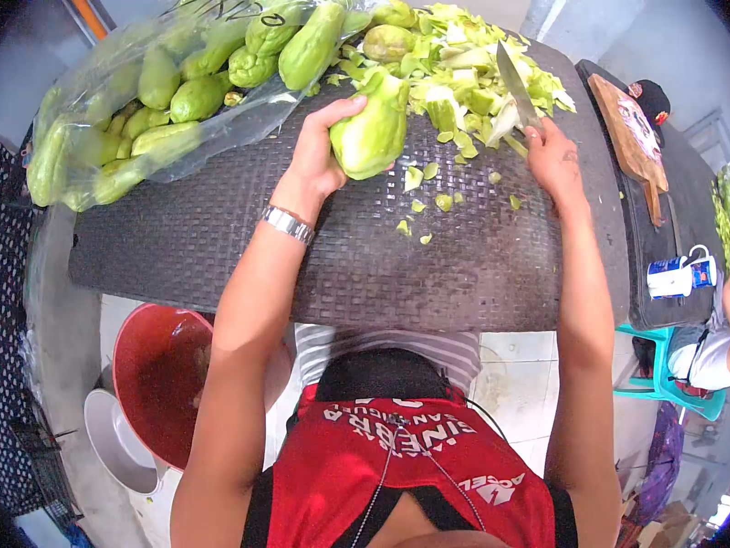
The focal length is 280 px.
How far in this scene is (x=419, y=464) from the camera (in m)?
0.22

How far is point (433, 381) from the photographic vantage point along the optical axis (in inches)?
18.96

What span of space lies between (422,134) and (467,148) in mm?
75

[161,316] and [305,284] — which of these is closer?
[305,284]

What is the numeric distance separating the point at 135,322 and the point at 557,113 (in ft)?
3.38

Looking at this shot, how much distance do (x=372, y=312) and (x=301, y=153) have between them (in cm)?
21.6

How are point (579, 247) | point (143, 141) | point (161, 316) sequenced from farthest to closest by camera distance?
point (161, 316) → point (143, 141) → point (579, 247)

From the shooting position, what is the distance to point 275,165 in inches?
15.56

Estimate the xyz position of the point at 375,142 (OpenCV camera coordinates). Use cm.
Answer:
(1.1, -13.7, 27.2)

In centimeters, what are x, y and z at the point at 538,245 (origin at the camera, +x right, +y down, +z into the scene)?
(27.1, -4.4, 38.1)

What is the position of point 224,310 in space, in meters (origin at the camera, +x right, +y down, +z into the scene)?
(-0.162, 0.042, 0.297)

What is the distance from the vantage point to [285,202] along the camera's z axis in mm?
301

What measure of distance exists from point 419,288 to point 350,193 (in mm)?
161

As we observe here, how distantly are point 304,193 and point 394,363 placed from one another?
34.7 cm

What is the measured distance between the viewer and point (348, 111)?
26.5cm

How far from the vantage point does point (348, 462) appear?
0.671 ft

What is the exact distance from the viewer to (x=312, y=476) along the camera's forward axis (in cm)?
18.3

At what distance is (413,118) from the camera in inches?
15.87

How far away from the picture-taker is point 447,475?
7.50 inches

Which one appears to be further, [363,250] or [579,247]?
[363,250]

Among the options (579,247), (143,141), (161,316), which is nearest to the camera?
(579,247)

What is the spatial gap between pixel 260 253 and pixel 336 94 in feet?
1.03

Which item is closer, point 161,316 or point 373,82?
point 373,82
